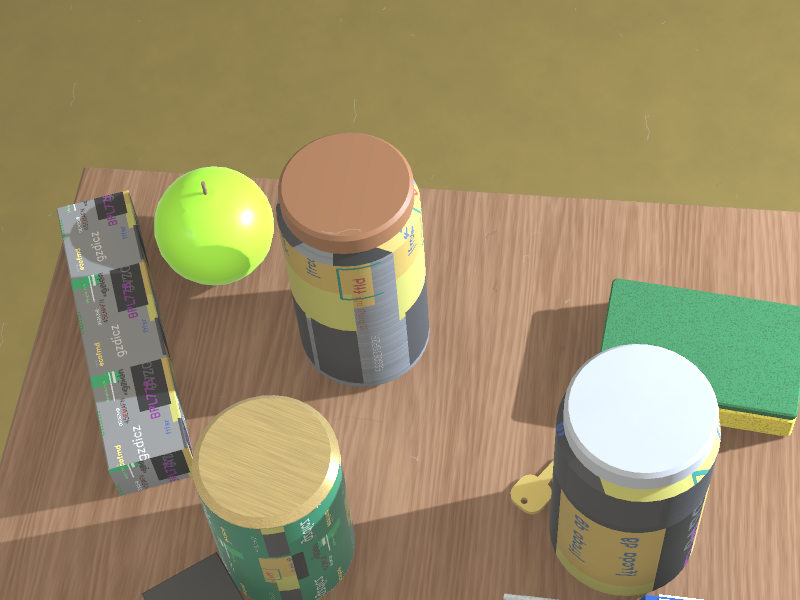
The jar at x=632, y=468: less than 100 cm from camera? Yep.
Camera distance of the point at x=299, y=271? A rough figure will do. About 83 cm.
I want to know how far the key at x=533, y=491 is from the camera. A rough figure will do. It's about 87 cm away.
